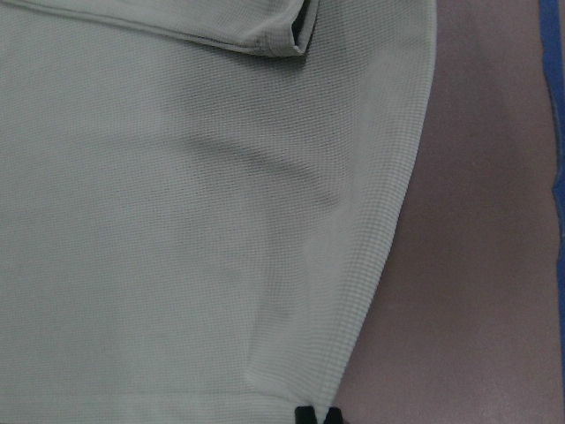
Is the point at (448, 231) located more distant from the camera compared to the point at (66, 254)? no
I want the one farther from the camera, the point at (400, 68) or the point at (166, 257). the point at (166, 257)
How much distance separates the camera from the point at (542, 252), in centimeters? 23 centimetres
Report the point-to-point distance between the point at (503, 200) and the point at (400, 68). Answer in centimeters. 9 centimetres
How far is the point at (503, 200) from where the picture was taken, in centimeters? 23 centimetres
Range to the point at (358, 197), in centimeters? 20 centimetres
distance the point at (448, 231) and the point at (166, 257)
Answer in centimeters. 18 centimetres
